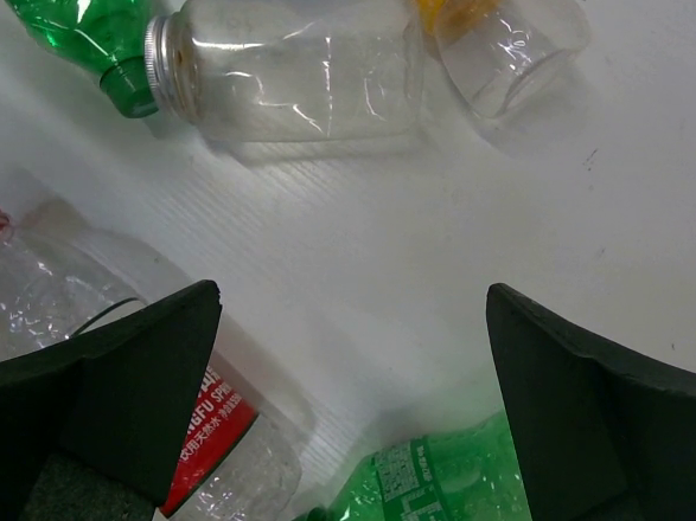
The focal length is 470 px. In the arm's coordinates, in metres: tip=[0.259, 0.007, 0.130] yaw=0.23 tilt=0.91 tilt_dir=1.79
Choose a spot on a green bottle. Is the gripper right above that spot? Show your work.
Green bottle: at (80, 2)
Where the gripper would land: (358, 275)
Offset right in the picture ≈ -0.138 m
Offset up in the picture ≈ 0.136 m
Picture right, in the arm's axes = (cos(yaw), sin(yaw)) = (cos(0.23), sin(0.23)) = (0.974, 0.228)
Picture up, in the arm's axes = (-sin(yaw), cos(yaw)) = (-0.228, 0.974)
Move = offset right · picture right + offset up · picture up = -0.138 · (0.974, 0.228) + 0.136 · (-0.228, 0.974) = (-0.165, 0.101) m
Goal = tip + move = (0.259, 0.007) + (-0.165, 0.101) = (0.094, 0.108) m
Distance to move = √((-0.165)² + 0.101²) = 0.193 m
Lined up (within 0.02 m)? 0.193 ≥ 0.02, so no
